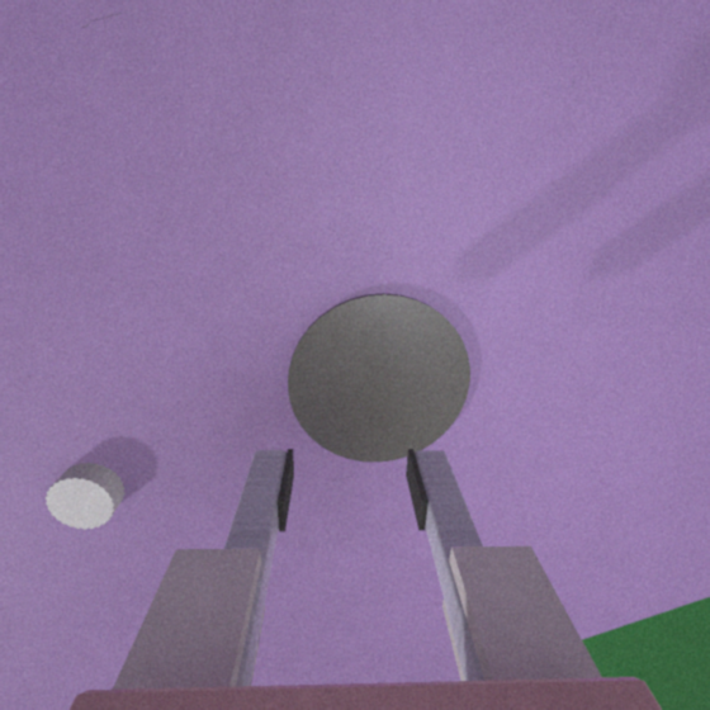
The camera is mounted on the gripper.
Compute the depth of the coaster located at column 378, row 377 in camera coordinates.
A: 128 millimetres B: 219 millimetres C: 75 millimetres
B
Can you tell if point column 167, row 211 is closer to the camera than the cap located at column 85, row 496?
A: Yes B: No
A
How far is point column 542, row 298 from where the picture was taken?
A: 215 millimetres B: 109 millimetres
A
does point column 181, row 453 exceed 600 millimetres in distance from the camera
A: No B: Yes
A
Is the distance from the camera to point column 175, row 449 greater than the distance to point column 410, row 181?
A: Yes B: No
A
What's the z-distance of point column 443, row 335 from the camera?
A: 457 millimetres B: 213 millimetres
B
